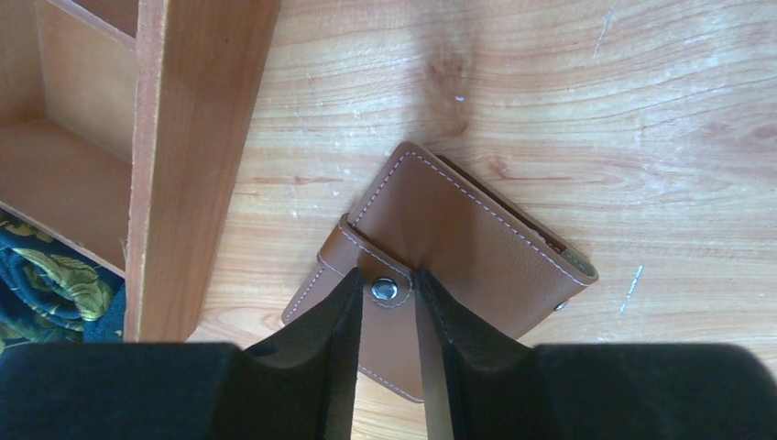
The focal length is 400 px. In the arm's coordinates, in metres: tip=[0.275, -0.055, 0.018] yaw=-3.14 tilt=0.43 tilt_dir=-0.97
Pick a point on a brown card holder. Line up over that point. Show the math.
Brown card holder: pixel (430, 220)
Where the gripper would land: (393, 273)
Gap right in the picture ~ 0.013 m
Gap up in the picture ~ 0.024 m
Picture right, in the arm's axes = (cos(yaw), sin(yaw)) = (cos(-3.14), sin(-3.14)) = (-1.000, -0.002)
Picture up, in the arm's axes = (-sin(yaw), cos(yaw)) = (0.002, -1.000)
Move = gap right * picture right + gap up * picture up = 0.013 * (-1.000, -0.002) + 0.024 * (0.002, -1.000) = (-0.013, -0.024) m
Goal = tip + move = (0.275, -0.055) + (-0.013, -0.024) = (0.262, -0.079) m
Length of the move = sqrt((-0.013)**2 + (-0.024)**2) = 0.027 m
Lined up before moving (within 0.02 m)? 0.027 >= 0.02, so no
